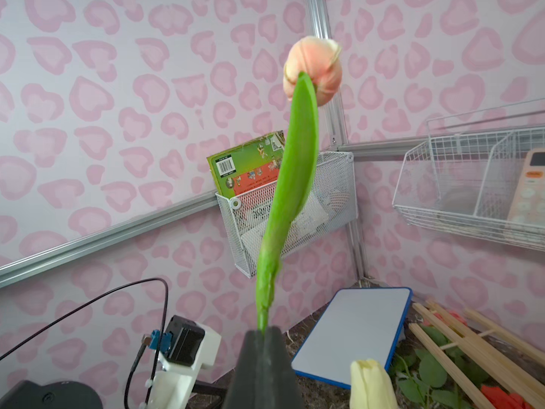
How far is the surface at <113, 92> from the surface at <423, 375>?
78.3 cm

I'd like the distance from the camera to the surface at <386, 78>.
60.4 cm

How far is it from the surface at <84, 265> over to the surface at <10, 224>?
13.6 cm

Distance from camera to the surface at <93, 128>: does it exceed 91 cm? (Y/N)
N

